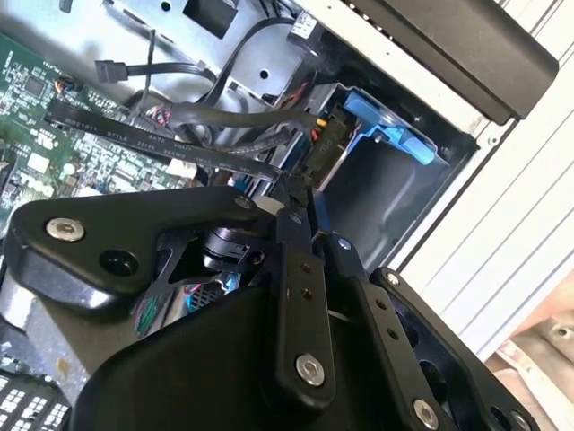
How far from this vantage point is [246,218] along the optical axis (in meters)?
0.10

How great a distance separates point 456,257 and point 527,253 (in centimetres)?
8.0

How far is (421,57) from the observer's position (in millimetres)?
139

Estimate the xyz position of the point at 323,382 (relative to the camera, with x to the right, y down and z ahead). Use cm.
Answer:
(0.7, 3.0, 6.3)

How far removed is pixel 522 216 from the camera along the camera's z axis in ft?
1.17

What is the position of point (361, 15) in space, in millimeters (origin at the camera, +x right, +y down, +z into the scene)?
(29, -75, 133)

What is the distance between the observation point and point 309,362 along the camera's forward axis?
0.215ft

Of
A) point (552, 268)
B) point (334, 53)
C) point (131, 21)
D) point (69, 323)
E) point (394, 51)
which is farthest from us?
point (552, 268)

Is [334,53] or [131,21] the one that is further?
[131,21]

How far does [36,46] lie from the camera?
0.26m

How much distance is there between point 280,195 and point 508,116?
10.4 centimetres

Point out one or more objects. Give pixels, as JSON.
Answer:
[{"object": "disk wire", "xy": [316, 171]}]

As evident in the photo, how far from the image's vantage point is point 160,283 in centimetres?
9.2

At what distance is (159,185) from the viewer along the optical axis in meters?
0.29

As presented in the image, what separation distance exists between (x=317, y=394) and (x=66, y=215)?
0.197 ft

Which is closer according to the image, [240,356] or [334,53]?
[240,356]

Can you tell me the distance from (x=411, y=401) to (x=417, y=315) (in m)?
0.04

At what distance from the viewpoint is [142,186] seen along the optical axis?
0.29 meters
